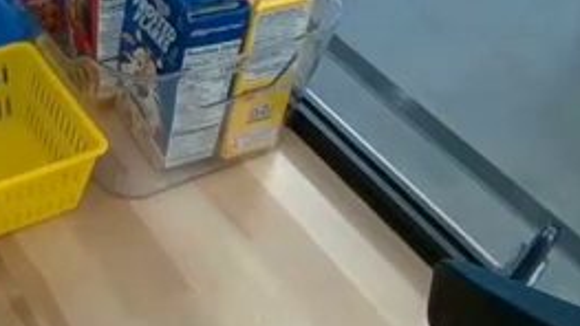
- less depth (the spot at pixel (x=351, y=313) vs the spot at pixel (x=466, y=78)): the spot at pixel (x=351, y=313)
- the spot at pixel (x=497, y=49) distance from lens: 236.8 cm
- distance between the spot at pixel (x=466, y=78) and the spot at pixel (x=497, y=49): 22.3 cm
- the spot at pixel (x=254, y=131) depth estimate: 48.2 cm
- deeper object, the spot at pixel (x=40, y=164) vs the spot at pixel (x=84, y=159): the spot at pixel (x=40, y=164)
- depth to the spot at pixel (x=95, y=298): 38.6 cm
